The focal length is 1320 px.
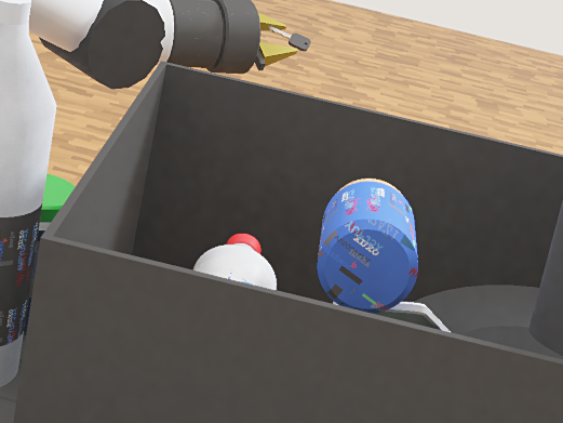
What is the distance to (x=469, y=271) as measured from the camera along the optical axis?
1.224 meters

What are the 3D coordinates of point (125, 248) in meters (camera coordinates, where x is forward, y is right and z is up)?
(1.198, -0.142, -0.033)

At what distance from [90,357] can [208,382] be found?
7.8 cm

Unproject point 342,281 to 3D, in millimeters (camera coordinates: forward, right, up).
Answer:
(953, 43, -51)

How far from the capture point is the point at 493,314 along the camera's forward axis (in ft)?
3.830

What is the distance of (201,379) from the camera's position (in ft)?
2.766

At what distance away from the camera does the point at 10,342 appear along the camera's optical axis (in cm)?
104.0

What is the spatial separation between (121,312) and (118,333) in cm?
1.6

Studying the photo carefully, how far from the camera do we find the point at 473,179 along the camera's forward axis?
1.190m

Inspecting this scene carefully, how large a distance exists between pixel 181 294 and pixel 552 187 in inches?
18.85

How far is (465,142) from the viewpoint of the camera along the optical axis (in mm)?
1178

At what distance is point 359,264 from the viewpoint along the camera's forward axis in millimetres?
948

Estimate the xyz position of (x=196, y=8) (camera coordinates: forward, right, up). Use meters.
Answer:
(1.410, -0.091, 0.216)

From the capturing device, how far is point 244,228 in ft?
4.041

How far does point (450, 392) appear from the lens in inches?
32.58
